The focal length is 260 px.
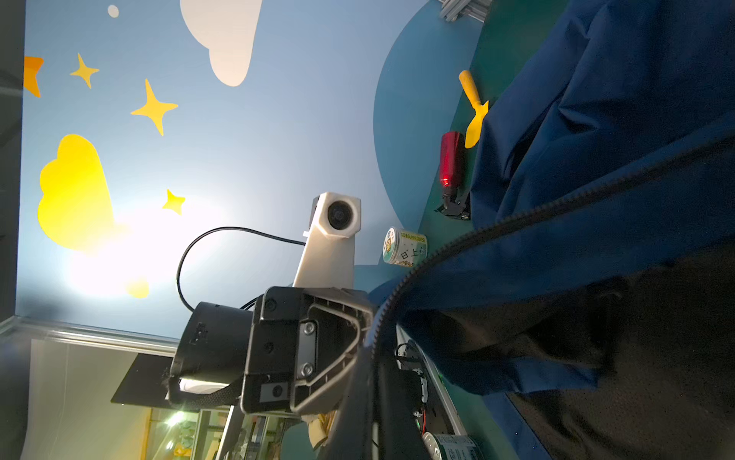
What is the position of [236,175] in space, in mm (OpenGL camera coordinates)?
(-338, 92, -657)

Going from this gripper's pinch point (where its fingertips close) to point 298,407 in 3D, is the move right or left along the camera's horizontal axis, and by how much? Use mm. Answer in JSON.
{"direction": "left", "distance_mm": 34}

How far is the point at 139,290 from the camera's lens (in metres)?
0.669

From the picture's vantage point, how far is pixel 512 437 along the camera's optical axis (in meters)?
0.249

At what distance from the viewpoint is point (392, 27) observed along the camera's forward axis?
65.4 cm

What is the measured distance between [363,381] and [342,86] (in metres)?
0.685

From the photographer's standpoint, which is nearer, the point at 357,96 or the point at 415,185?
the point at 357,96

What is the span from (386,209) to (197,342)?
22.86 inches

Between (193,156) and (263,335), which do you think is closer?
(263,335)

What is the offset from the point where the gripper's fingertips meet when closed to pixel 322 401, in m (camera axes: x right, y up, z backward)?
(-0.024, -0.043, -0.043)

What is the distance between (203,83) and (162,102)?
4.05 inches

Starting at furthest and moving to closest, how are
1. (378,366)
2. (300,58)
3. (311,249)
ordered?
(300,58) → (311,249) → (378,366)

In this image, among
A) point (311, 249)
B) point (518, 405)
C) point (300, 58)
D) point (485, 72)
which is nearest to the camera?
point (311, 249)

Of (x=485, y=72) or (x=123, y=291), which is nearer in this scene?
(x=485, y=72)

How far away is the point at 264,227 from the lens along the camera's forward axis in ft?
2.273

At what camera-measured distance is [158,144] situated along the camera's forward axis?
0.614 meters

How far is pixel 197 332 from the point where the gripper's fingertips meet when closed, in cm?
17.4

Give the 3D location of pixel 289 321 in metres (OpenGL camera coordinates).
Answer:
(-0.051, -0.065, -0.167)

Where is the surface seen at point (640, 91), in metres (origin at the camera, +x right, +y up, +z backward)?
(0.235, 0.098, -0.221)

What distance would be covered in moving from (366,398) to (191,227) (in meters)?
0.748

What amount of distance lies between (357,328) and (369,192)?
583 mm

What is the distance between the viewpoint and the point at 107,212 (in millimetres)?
622

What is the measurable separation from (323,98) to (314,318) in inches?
23.76

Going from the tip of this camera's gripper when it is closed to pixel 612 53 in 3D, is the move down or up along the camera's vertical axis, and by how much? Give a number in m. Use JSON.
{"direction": "up", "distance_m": 0.182}

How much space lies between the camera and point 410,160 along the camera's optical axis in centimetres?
72.6

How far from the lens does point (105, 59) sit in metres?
0.563

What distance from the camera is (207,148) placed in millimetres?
634
